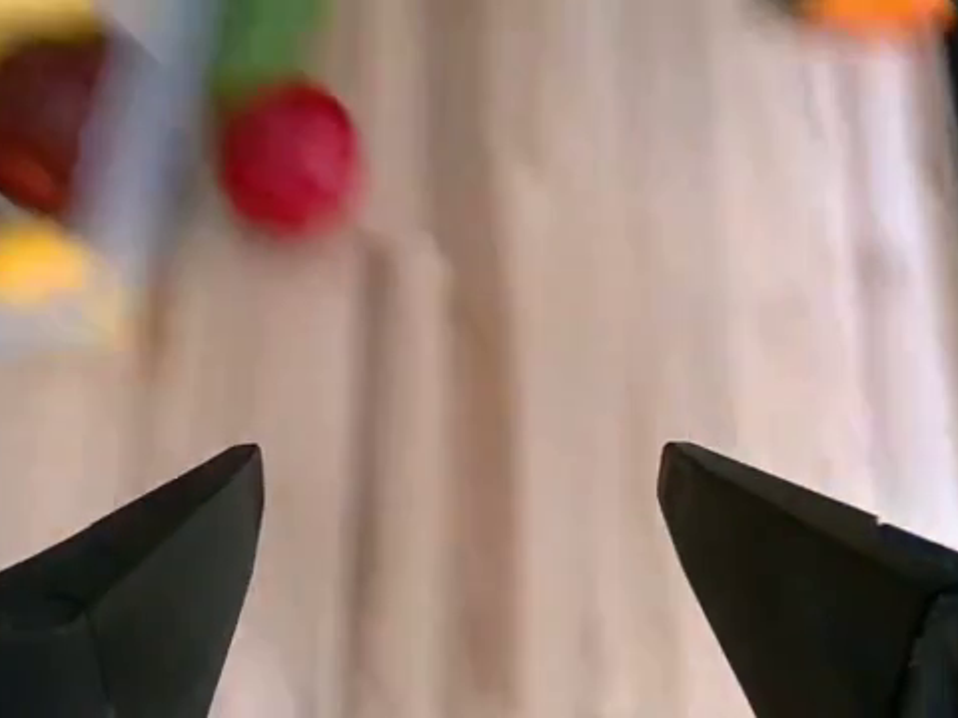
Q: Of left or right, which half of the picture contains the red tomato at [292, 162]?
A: left
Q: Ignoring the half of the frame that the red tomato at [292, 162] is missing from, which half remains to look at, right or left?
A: left
